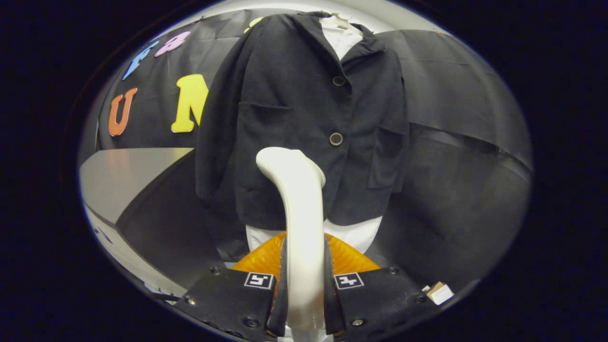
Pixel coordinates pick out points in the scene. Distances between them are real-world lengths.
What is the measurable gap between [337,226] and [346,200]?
0.068 metres

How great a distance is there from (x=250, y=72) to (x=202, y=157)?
18.8 cm

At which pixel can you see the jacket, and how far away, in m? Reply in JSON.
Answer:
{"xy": [304, 118], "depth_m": 0.227}

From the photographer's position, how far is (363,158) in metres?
0.275

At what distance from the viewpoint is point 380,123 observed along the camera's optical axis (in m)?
0.269

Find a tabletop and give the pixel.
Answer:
[123,175]

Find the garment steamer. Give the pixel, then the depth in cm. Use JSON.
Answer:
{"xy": [295, 209], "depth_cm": 12.0}

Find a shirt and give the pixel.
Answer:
(339, 38)

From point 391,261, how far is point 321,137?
79.0 cm

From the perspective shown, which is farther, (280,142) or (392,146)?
(392,146)

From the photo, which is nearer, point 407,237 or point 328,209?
point 328,209

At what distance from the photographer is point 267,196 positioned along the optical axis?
233 millimetres

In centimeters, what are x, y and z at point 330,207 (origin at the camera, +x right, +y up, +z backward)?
(4.0, -6.1, -26.8)

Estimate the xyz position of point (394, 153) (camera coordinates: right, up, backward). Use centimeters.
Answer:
(18.4, 5.9, -29.4)

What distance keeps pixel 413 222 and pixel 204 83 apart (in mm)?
1070

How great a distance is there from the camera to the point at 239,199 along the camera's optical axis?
9.11 inches

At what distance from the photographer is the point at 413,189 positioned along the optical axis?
493mm

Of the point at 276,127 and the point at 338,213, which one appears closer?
the point at 276,127

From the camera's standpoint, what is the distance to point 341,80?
21.6 centimetres

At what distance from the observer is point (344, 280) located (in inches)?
2.48

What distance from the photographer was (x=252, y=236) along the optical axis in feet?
0.844
